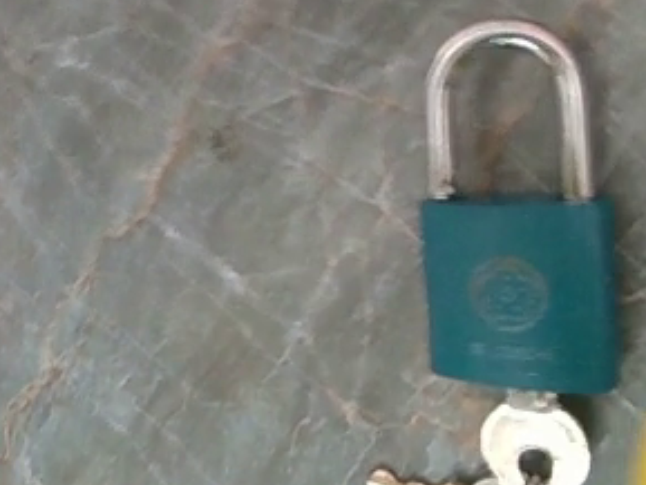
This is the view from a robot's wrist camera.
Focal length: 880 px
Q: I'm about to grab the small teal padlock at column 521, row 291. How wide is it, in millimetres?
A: Just about 24 millimetres.
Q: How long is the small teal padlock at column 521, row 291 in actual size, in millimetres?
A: 49 millimetres or so.
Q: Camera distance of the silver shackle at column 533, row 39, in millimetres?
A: The silver shackle at column 533, row 39 sits about 118 millimetres away.
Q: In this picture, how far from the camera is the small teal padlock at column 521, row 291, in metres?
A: 0.113 metres or so.
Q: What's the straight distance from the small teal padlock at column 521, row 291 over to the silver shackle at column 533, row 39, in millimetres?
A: Roughly 34 millimetres.
